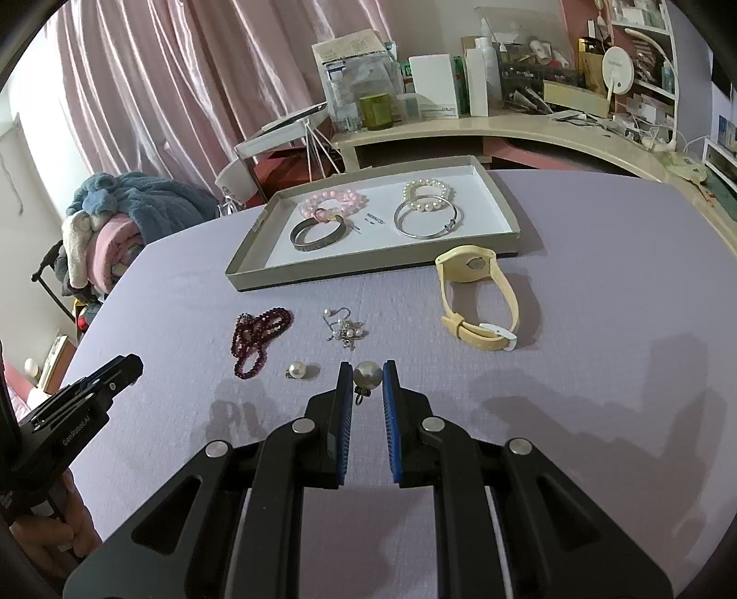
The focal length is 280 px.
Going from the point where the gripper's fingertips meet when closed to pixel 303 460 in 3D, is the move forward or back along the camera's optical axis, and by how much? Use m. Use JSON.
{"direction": "back", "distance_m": 0.062}

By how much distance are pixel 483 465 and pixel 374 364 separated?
2.88 inches

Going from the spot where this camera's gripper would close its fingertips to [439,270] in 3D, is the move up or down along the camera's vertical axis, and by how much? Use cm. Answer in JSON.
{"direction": "up", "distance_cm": 5.8}

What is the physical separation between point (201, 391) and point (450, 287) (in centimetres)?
23.8

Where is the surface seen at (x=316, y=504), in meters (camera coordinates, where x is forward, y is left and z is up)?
(0.139, 0.032, -0.125)

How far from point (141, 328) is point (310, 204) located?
31.3cm

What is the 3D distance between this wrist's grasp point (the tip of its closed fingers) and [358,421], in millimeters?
61

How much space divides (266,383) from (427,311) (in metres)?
0.139

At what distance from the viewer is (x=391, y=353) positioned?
0.662ft

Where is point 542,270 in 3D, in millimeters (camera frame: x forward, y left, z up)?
(215, -154, 26)

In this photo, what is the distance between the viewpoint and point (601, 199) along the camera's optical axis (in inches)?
10.24

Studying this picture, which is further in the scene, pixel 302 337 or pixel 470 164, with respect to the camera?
pixel 470 164

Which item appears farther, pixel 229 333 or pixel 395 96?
pixel 395 96

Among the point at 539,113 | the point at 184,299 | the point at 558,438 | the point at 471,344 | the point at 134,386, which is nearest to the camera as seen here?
the point at 558,438

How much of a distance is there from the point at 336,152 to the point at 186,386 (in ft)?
2.086

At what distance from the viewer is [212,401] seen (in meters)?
0.207

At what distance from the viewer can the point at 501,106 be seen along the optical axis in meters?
0.659

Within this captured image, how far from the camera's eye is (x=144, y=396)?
22.8cm

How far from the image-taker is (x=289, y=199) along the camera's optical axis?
1.333 feet

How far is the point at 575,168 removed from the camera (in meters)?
0.461

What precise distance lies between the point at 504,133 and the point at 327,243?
524 millimetres

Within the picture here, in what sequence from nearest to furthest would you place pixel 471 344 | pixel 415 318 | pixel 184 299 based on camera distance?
pixel 471 344 < pixel 415 318 < pixel 184 299

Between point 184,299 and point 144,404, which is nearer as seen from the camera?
point 144,404

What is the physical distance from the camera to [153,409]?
0.214 metres

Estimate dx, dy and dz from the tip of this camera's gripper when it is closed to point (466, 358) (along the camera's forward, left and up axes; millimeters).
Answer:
(54, -66, -3)

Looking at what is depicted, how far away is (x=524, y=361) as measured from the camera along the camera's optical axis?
0.554 ft

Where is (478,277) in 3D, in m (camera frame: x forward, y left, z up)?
(0.215, -0.088, 0.018)
